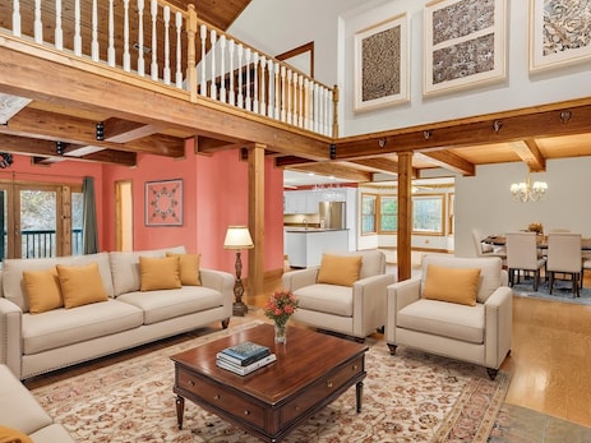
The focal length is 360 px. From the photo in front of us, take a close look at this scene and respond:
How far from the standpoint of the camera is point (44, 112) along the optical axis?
4357 mm

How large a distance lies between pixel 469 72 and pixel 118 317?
15.9ft

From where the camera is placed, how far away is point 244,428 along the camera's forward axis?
1830 millimetres

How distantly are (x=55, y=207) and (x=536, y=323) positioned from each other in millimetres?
8643

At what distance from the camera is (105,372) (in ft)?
9.48

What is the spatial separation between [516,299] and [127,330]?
5324 mm

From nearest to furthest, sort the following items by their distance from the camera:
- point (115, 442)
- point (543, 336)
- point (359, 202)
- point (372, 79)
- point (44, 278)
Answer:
point (115, 442), point (44, 278), point (543, 336), point (372, 79), point (359, 202)

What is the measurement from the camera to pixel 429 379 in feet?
9.39

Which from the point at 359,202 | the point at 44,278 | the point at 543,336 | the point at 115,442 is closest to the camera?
the point at 115,442

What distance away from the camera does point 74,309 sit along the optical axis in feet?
9.96

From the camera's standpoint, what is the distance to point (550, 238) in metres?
5.72

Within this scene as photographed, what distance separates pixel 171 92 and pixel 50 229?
18.9ft

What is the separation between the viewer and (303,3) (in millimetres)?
6145

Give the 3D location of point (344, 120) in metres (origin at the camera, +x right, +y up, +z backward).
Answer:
(0.78, 1.63, -5.91)

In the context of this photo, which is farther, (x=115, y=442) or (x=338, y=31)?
(x=338, y=31)

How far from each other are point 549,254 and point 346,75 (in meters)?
4.26

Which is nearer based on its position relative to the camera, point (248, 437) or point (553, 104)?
point (248, 437)

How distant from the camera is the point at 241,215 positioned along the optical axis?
6251mm

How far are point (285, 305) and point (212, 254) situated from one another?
3.80 meters

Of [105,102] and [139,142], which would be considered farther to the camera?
[139,142]

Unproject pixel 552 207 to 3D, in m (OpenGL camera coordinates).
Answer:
(5.48, 0.30, -7.96)

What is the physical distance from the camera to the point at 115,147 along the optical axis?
16.7 feet

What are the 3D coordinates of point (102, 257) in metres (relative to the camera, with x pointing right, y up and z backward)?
(-1.95, -0.36, -3.61)
